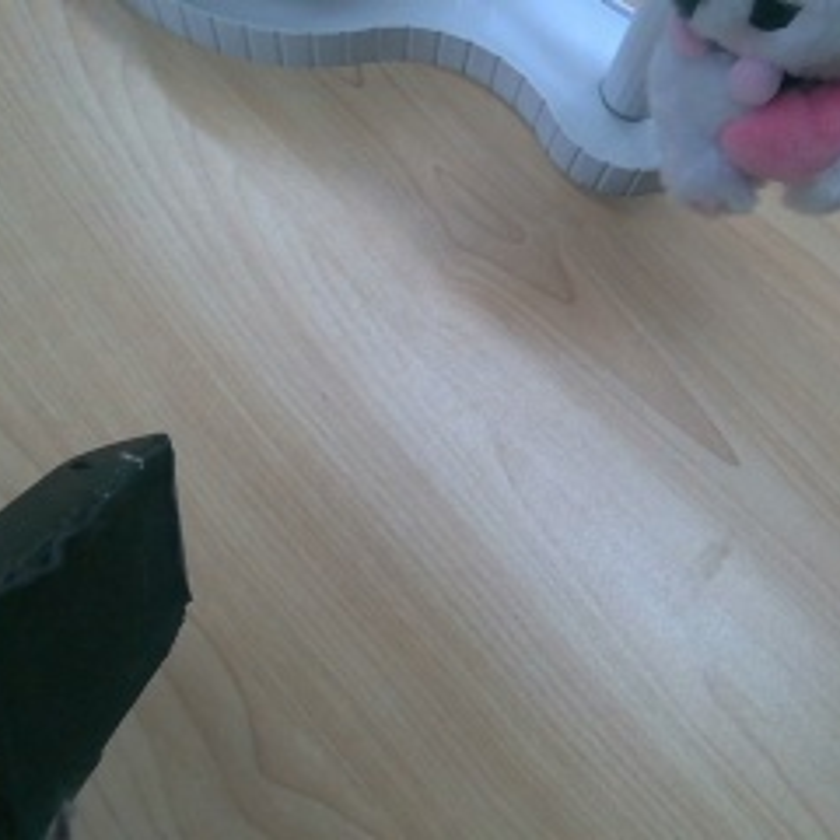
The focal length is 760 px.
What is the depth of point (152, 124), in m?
0.239
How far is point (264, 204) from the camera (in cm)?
23.7
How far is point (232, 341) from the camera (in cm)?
22.7
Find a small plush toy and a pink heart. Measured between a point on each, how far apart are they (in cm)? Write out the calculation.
Small plush toy: pixel (778, 71), depth: about 16.0 cm
Pink heart: pixel (792, 134), depth: about 16.6 cm
Offset across the image: about 1.2 cm
Depth offset = 16.6 - 16.0 = 0.6 cm
Total distance = sqrt(offset across the image^2 + depth offset^2) = sqrt(1.2^2 + 0.6^2) = 1.3 cm
